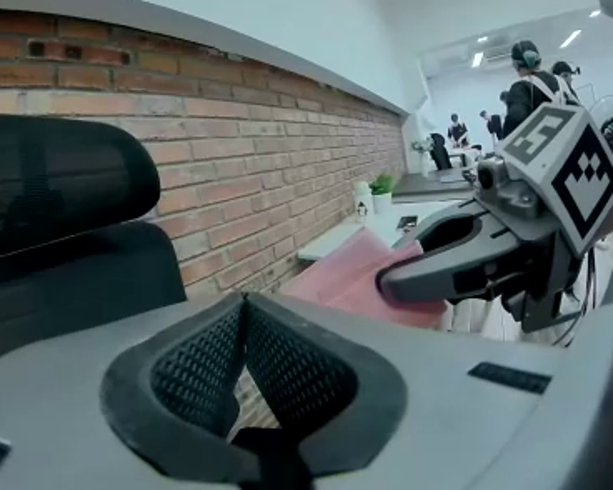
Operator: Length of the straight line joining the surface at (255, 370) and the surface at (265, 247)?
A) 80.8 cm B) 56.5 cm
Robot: A) 80.8 cm
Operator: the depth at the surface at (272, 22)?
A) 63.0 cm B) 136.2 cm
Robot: A) 63.0 cm
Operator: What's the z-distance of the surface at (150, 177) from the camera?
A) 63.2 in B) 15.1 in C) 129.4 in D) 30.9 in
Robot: B) 15.1 in
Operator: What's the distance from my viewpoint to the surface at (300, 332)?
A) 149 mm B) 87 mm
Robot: B) 87 mm
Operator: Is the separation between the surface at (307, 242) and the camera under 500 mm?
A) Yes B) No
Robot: B) No
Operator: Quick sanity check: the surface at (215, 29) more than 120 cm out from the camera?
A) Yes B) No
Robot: B) No
